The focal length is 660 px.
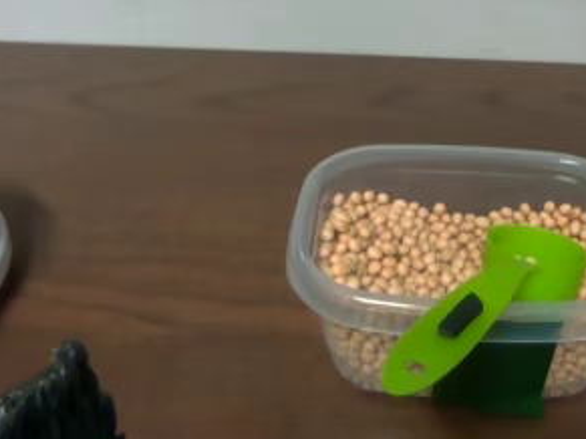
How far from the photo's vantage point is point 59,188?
0.448 m

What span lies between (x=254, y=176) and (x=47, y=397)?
1.178 feet

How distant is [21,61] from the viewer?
24.08 inches

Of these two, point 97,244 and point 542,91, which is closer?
point 97,244

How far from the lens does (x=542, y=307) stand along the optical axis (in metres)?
0.236

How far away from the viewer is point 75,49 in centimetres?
63.0

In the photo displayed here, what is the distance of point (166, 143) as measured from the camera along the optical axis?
48.7 centimetres

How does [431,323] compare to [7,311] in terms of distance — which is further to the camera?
[7,311]

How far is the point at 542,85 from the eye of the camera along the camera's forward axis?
54.3 cm

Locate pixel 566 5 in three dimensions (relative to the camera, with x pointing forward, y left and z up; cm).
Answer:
(54.1, -24.5, 19.2)

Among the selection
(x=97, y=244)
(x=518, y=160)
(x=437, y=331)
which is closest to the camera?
(x=437, y=331)

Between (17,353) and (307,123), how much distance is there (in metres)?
0.255

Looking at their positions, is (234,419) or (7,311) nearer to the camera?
(234,419)

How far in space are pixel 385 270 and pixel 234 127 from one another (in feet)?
0.806

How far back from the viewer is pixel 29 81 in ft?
1.893

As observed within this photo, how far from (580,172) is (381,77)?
28.2 centimetres

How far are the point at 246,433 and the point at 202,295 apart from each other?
0.089 metres

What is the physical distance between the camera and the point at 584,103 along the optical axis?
20.19 inches

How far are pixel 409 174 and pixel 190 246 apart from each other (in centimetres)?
13.9

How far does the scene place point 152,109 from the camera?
53.1 cm

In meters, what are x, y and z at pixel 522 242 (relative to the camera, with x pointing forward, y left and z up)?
(0.290, -0.105, -0.011)

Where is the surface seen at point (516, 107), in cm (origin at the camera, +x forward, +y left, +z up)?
(51.4, -18.5, 9.2)

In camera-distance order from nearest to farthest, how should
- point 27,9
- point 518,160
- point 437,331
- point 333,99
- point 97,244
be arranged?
point 437,331, point 518,160, point 97,244, point 333,99, point 27,9
